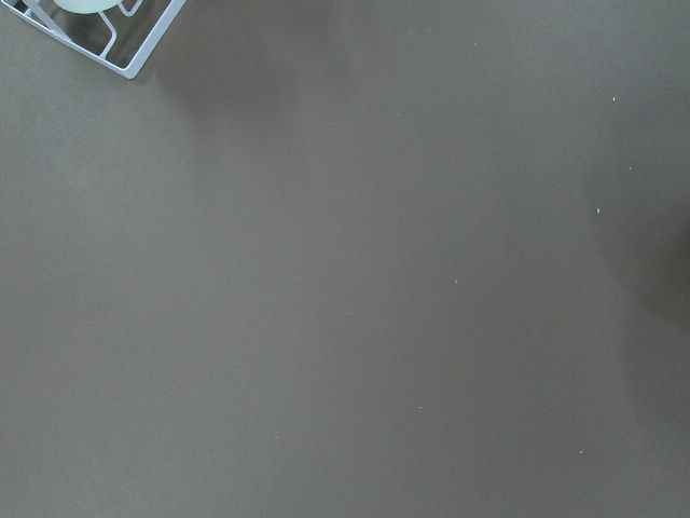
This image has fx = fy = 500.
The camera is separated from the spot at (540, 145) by 41.6 cm.
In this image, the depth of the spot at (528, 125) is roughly 41.9 cm.
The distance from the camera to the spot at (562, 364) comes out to 38.9 cm.
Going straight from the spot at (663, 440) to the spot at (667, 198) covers 19.2 cm.
